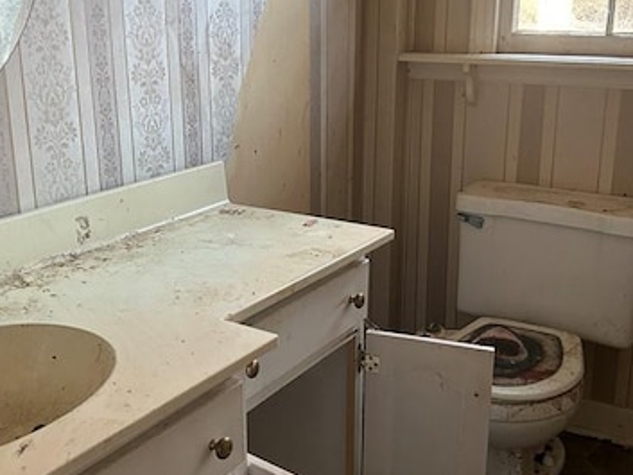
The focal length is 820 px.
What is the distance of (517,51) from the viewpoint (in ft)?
7.78

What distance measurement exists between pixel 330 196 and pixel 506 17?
2.32 feet

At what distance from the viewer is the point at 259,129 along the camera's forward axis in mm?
2050

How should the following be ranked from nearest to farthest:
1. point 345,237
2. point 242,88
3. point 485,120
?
point 345,237 < point 242,88 < point 485,120

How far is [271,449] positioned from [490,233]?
0.86 metres

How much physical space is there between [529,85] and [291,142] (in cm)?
71

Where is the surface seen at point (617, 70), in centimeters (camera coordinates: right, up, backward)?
(79, 44, -219)

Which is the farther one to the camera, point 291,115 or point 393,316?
point 393,316

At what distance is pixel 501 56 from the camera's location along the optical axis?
91.5 inches

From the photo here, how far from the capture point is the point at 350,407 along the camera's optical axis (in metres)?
1.83

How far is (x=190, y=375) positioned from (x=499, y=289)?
1418 millimetres

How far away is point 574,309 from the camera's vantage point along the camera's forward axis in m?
2.22

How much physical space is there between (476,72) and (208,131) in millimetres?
891

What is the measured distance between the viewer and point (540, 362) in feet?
6.80

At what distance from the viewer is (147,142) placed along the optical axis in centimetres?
173

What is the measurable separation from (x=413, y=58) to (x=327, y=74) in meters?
0.29

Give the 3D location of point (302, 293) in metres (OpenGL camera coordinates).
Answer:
(-0.03, -0.10, -1.51)

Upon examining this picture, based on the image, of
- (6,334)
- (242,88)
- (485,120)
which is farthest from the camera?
(485,120)

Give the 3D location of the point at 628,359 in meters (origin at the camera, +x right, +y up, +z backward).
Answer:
(0.90, -0.35, -2.40)

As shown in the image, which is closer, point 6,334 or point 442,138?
point 6,334

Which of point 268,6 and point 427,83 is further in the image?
point 427,83

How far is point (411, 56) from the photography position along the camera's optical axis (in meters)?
2.43

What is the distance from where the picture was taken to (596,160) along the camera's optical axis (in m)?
2.30
